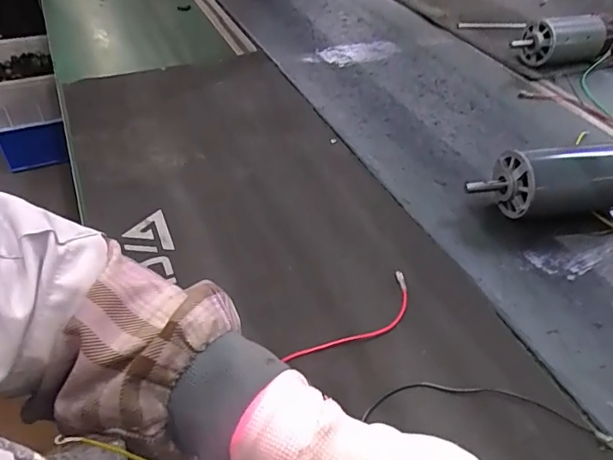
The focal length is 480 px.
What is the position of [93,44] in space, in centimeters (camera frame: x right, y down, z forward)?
(-42.7, -37.3, 94.3)

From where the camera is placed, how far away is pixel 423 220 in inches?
22.12

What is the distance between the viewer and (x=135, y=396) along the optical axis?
224 millimetres

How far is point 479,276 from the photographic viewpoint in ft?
1.669

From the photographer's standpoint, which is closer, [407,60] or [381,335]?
[381,335]

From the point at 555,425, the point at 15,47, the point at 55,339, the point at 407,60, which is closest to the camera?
the point at 55,339

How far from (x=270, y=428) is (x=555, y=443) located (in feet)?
0.888

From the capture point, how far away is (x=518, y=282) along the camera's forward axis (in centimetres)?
51.3

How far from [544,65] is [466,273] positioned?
0.579m

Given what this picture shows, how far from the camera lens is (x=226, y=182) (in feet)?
2.013

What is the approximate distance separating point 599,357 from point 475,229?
17.9cm

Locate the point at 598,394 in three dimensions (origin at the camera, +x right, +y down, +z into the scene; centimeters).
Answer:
(25.3, 14.2, 42.3)

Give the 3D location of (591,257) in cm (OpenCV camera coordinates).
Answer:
(32.5, 3.1, 55.4)

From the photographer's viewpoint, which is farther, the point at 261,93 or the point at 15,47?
the point at 15,47

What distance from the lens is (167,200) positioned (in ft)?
1.991

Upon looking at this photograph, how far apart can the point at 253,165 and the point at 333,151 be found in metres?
0.109

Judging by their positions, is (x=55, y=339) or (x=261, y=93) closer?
(x=55, y=339)

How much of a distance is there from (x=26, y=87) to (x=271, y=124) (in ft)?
4.519

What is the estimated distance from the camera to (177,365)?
0.230m

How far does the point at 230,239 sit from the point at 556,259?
376 millimetres

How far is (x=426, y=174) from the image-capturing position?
25.32 inches

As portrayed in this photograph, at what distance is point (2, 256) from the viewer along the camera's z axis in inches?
9.28

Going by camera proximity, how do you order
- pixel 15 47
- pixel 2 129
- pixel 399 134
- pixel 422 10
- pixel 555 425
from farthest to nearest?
pixel 15 47
pixel 2 129
pixel 422 10
pixel 399 134
pixel 555 425
